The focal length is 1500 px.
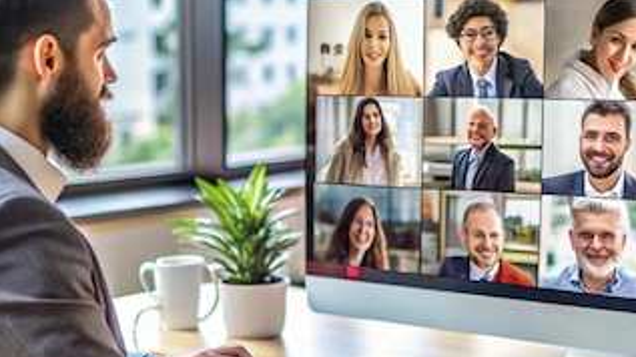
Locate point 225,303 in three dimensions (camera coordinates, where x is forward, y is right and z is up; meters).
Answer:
(2.38, -0.15, -0.20)

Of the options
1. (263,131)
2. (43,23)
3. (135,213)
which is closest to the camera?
(43,23)

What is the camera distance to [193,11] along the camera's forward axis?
437cm

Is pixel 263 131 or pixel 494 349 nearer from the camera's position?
pixel 494 349

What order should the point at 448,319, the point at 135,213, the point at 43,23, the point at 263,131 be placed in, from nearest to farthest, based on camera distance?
the point at 43,23 < the point at 448,319 < the point at 135,213 < the point at 263,131

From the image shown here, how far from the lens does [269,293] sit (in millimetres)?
2378

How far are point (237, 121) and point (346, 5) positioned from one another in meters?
2.41

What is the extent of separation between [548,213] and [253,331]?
1.94ft

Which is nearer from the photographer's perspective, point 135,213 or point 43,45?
point 43,45

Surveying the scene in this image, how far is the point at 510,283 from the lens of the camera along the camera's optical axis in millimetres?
2041

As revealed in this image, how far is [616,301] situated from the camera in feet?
6.35

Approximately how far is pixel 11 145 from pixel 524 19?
696 mm

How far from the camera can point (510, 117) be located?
6.66ft

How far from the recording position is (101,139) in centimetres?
191

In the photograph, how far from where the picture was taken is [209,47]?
4.39 meters

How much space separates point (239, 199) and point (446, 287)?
46 cm

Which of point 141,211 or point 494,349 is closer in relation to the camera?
point 494,349

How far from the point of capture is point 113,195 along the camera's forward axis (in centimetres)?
412

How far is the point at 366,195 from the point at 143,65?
2.19 m

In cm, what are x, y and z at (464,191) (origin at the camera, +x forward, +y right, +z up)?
(209, 20, -2)

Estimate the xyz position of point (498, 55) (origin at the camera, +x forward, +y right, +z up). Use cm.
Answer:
(204, 25, 17)

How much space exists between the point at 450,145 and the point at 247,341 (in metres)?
0.49

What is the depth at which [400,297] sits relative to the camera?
85.4 inches
